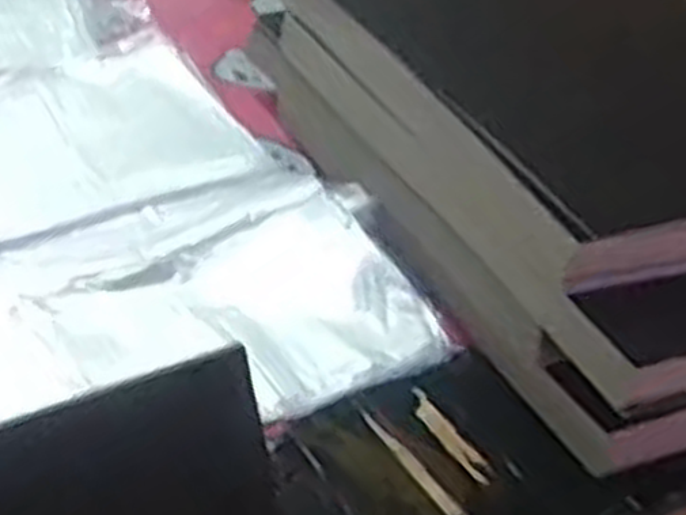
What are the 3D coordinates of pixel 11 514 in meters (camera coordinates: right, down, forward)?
(-0.190, 0.151, 0.606)

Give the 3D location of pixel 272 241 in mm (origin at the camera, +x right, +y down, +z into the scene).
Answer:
(-52, -11, 780)

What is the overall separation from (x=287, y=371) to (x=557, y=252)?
17.7cm

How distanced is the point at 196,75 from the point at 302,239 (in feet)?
0.78

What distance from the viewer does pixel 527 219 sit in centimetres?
65.3

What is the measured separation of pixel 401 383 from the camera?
2.345ft

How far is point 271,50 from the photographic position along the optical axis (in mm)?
899

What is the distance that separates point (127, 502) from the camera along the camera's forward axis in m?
0.62

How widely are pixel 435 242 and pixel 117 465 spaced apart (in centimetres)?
26.2

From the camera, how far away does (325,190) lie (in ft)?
2.67

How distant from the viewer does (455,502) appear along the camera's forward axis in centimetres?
65.5

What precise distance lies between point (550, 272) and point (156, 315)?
24.3 cm

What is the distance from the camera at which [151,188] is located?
82.6 cm

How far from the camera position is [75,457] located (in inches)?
24.07

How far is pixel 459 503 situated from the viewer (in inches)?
25.83

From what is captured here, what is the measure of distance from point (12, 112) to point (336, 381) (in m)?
0.37

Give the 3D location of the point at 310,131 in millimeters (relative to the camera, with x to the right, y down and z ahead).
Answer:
(-29, -101, 882)

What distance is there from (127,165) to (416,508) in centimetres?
35.5
